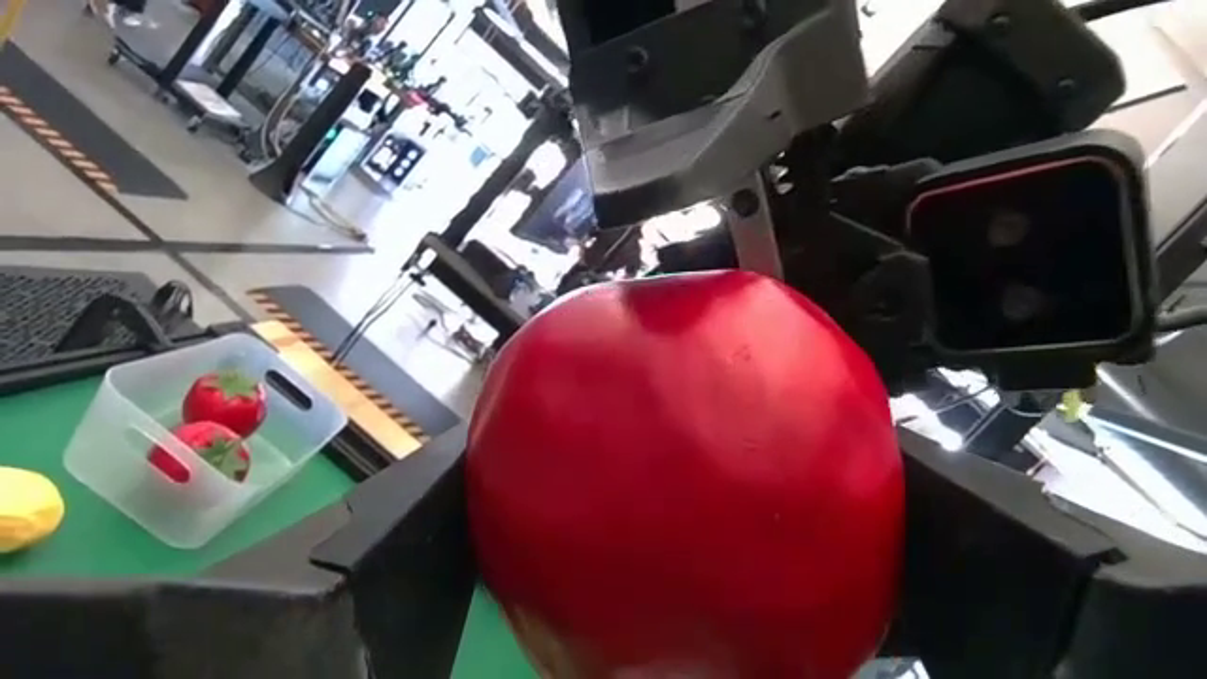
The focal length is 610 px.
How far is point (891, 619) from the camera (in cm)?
8.2
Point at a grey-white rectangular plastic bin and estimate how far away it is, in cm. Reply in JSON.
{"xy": [181, 512], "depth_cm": 45.7}
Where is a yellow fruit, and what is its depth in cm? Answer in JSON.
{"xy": [31, 500], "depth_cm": 37.6}
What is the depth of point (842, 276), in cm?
14.6
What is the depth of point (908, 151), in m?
0.191
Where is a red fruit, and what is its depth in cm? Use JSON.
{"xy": [685, 461], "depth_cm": 7.4}
